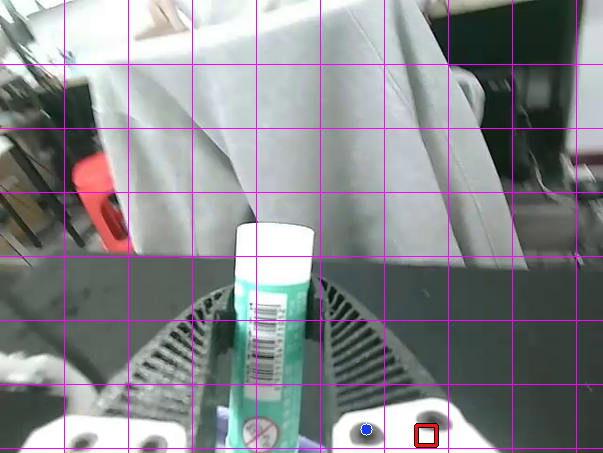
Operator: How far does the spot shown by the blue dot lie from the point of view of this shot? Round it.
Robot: 8 centimetres
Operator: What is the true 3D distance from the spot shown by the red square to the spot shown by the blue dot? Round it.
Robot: 1 centimetre
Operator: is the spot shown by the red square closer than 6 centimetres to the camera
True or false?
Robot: False
